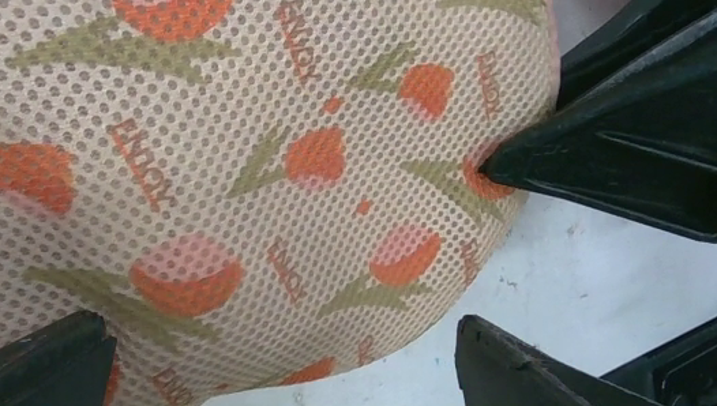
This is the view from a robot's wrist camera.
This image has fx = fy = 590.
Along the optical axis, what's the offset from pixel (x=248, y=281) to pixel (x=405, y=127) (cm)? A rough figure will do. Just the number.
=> 3
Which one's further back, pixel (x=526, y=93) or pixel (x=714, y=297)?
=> pixel (x=714, y=297)
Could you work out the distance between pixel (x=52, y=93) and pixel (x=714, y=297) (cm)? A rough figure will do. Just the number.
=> 49
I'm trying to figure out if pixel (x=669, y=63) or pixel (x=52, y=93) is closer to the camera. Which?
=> pixel (x=52, y=93)
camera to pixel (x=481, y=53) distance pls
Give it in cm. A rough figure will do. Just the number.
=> 20
